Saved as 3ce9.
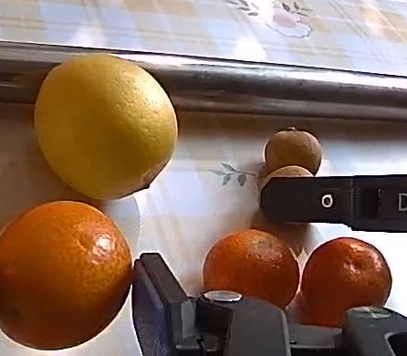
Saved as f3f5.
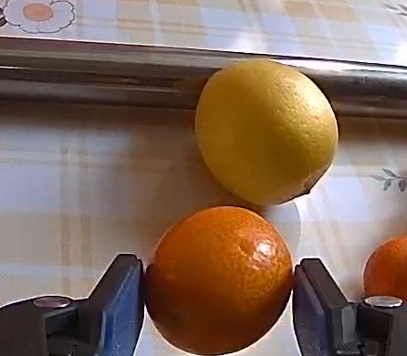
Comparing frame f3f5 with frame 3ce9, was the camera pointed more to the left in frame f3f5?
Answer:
Yes.
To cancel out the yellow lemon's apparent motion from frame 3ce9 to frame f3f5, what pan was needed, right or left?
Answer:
Right.
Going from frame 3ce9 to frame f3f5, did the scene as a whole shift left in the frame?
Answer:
No.
